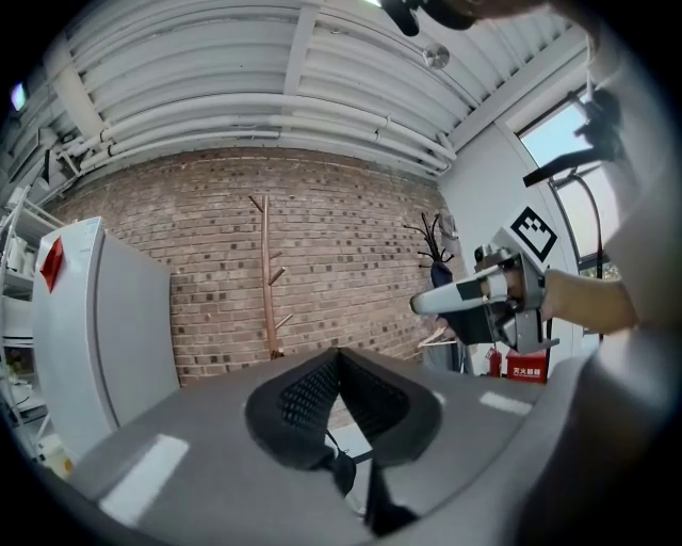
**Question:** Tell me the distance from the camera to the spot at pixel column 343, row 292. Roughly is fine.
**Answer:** 103 centimeters

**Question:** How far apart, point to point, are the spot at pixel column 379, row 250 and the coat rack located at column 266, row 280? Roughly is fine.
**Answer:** 89 centimeters

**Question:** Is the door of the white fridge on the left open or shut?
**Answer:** Shut

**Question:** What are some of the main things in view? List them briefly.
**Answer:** Brick wall, refrigerator, wooden stand, window, gripper, red box

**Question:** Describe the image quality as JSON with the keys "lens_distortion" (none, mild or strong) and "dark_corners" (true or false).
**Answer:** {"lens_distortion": "strong", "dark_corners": true}

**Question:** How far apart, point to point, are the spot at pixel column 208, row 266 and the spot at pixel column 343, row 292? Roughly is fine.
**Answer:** 85 centimeters

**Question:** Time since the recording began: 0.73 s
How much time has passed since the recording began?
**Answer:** 0.73 s have passed since the recording began.

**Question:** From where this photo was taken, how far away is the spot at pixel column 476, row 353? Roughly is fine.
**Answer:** 137 centimeters

